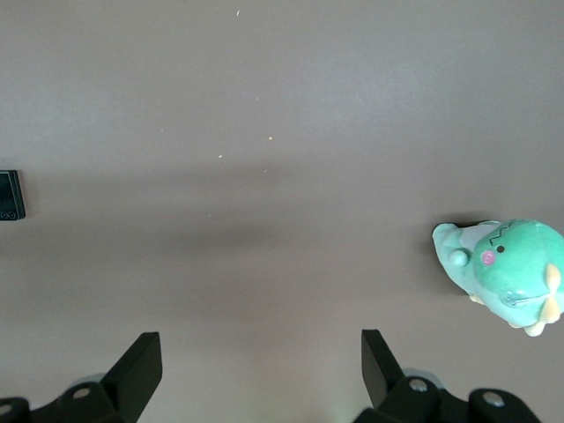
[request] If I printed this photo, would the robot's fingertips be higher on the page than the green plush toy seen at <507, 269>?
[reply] no
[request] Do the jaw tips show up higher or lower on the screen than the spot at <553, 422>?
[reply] higher
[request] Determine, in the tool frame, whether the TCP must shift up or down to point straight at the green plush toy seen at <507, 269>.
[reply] down
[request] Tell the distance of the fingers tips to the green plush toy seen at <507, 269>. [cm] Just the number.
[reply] 33.5
